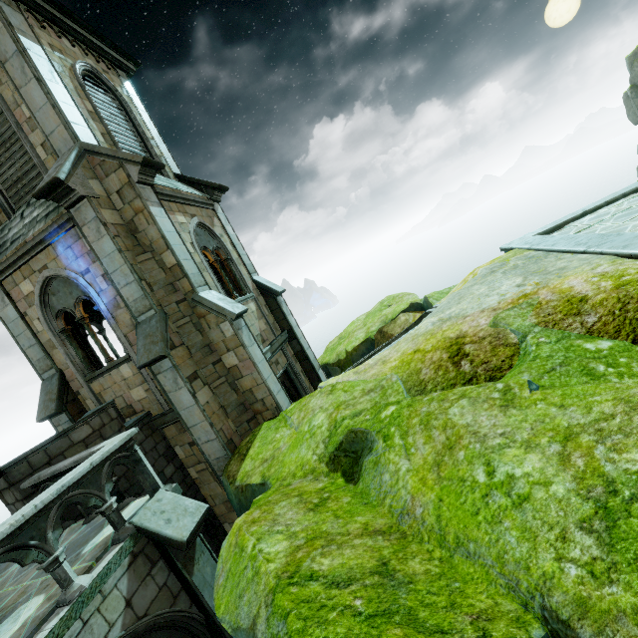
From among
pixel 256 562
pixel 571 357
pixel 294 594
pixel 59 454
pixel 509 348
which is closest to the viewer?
pixel 294 594

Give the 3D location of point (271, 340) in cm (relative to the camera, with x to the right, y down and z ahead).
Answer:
(-181, 82, 1219)

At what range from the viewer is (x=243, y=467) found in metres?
7.55

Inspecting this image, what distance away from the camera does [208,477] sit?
970 centimetres

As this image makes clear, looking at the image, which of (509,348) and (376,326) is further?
(376,326)

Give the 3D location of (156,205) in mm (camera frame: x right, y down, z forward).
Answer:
(-4686, -3253, 9172)

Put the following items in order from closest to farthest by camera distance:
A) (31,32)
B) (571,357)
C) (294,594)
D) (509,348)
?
(294,594)
(571,357)
(509,348)
(31,32)

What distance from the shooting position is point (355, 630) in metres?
2.37

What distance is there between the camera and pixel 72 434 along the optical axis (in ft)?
24.3

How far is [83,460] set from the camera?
5727 millimetres

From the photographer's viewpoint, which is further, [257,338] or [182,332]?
[257,338]

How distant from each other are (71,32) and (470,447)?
1596 centimetres

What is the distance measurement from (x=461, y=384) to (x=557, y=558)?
275 cm

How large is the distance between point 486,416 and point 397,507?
1484 millimetres

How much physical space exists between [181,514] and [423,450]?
4228 mm

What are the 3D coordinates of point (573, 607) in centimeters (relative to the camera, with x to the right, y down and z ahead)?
(169, 192, 212)

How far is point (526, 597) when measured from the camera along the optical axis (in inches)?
93.5

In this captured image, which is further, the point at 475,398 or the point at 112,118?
the point at 112,118

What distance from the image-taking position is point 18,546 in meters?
3.87

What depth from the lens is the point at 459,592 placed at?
8.46ft

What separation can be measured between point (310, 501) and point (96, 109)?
12.5 metres

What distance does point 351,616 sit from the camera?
2.49 meters

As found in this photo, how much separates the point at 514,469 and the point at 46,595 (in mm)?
6245
